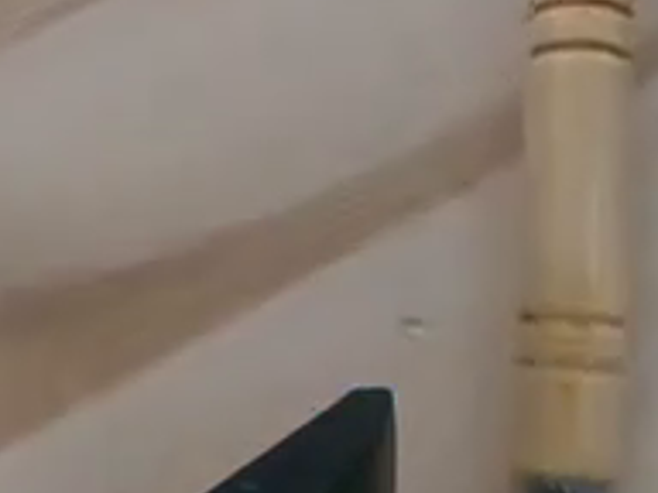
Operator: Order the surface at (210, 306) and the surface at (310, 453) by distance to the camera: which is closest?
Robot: surface at (310, 453)
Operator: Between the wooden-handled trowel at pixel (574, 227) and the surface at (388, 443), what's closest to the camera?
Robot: surface at (388, 443)
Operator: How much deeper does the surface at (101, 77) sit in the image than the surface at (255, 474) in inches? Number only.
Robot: 4.8
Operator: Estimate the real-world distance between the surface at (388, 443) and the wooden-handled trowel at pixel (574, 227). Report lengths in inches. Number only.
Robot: 3.9
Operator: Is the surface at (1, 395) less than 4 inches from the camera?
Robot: No
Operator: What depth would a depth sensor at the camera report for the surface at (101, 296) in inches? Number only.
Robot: 7.8
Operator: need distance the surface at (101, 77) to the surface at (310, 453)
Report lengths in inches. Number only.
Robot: 5.2
